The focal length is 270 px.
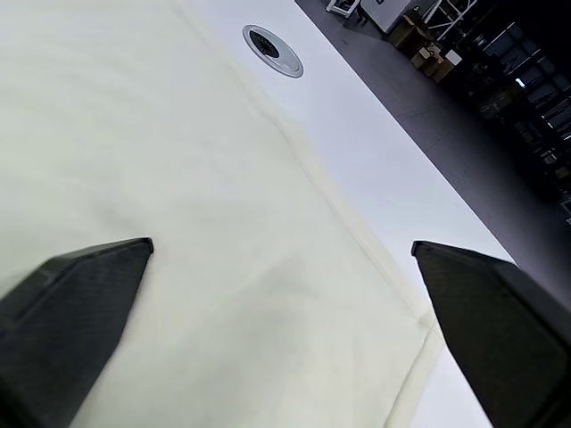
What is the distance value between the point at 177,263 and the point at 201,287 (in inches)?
0.52

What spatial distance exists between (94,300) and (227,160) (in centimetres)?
10.4

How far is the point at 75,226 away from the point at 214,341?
6.4 centimetres

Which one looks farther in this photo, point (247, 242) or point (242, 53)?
point (242, 53)

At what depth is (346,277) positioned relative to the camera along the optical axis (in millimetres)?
157

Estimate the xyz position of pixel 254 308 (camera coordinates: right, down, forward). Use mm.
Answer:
(-13, 34, 116)

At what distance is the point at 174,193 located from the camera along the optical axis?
0.12m

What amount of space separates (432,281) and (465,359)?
24mm

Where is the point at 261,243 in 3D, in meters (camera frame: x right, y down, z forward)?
(-0.012, 0.007, 0.136)

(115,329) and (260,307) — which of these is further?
(260,307)

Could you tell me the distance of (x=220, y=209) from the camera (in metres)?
0.13

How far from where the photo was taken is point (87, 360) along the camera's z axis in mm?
65

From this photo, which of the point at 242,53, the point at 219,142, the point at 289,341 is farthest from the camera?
the point at 242,53

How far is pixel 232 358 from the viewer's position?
0.10m

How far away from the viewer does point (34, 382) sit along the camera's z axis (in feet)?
0.16

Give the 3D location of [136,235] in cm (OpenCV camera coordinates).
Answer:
(-5.7, 0.2, 10.5)

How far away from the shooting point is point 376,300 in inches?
6.36

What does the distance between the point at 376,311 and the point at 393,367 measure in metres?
0.03

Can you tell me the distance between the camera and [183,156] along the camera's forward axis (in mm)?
138

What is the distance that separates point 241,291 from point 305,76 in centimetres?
25.6

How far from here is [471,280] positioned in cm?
6.9

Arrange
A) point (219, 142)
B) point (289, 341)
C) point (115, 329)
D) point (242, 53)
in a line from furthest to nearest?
1. point (242, 53)
2. point (219, 142)
3. point (289, 341)
4. point (115, 329)

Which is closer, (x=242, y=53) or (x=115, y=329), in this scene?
(x=115, y=329)
